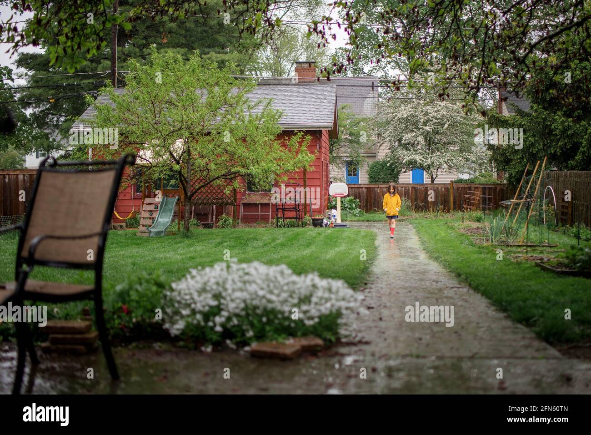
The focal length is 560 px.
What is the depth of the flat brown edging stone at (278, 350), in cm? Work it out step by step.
Edges: (249, 348), (301, 352)
Actual size ≈ 37.2 cm
Apparent size = √((301 - 249)² + (352 - 348)²) = 52 px
Depth = focal length · actual size / apparent size = 560 · 37.2 / 52 = 400.6 cm
